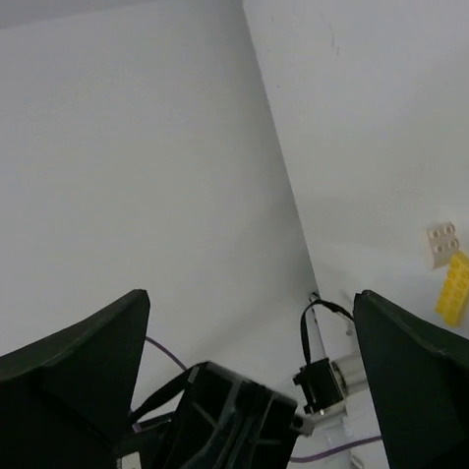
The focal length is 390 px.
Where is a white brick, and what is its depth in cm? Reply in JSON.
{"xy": [442, 242], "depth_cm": 40.1}
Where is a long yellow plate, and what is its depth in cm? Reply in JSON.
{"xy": [457, 286], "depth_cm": 40.6}
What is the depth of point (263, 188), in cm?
96.3
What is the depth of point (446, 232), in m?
0.40
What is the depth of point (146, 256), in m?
0.91
